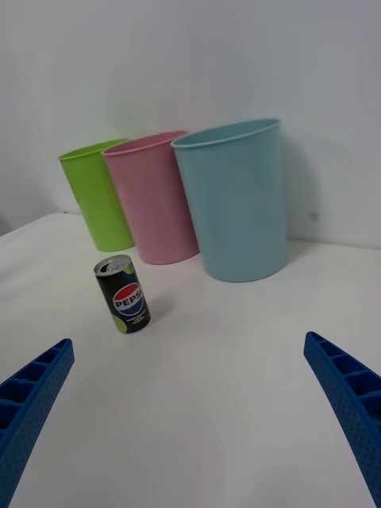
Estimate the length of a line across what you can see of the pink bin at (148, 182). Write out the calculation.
Physical size ≈ 26.6 cm
Edges: (143, 137), (172, 262)
Size in the image = √((172 − 143)² + (262 − 137)²) = 128 px
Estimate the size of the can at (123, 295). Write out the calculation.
Physical size ≈ 11.0 cm
Edges: (110, 257), (135, 331)
Size in the image = √((135 − 110)² + (331 − 257)²) = 78 px
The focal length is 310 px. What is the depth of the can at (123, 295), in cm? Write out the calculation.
Depth = focal length × physical size / size in the image = 310 × 11.0 / 78 = 43.7 cm
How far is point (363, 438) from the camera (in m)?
0.090
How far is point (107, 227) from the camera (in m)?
0.685
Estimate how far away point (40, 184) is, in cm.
110.6
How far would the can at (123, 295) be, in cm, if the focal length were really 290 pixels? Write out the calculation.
Depth = focal length × physical size / size in the image = 290 × 11.0 / 78 = 40.9 cm
